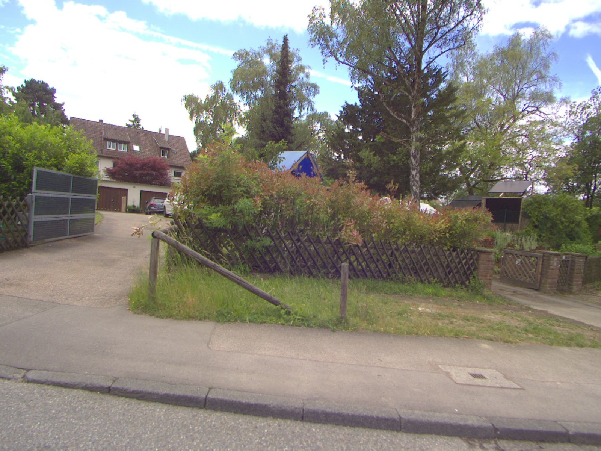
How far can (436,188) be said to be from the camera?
19.7 meters

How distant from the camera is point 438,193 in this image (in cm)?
1986

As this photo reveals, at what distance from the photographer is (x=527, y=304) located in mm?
9145

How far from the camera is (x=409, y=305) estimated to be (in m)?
6.95

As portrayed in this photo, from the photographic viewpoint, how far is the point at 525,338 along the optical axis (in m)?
5.75

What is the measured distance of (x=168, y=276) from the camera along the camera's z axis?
582 centimetres

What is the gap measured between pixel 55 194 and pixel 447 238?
10.1 meters

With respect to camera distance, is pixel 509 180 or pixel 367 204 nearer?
pixel 367 204

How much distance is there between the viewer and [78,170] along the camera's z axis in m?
10.7

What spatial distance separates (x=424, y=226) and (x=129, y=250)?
7.62 meters

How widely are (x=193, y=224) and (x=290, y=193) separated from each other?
234 centimetres

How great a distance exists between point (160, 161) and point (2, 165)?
36527 mm

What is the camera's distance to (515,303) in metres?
8.99

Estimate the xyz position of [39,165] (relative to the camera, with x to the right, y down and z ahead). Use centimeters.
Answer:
(-686, -153, 990)

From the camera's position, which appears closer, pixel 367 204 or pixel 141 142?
pixel 367 204

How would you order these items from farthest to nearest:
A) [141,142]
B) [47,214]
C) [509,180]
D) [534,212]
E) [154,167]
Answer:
[141,142]
[154,167]
[509,180]
[534,212]
[47,214]

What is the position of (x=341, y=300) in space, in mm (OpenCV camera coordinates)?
(697, 1227, 6212)

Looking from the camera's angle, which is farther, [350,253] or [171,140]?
[171,140]

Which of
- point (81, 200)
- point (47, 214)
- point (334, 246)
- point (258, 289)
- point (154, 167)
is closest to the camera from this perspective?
point (258, 289)

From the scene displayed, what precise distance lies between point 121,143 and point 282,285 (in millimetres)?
48046

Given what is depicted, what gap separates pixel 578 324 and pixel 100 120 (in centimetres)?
5727

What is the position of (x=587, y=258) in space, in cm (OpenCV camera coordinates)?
(942, 102, 1200)

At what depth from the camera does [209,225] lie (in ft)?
23.7
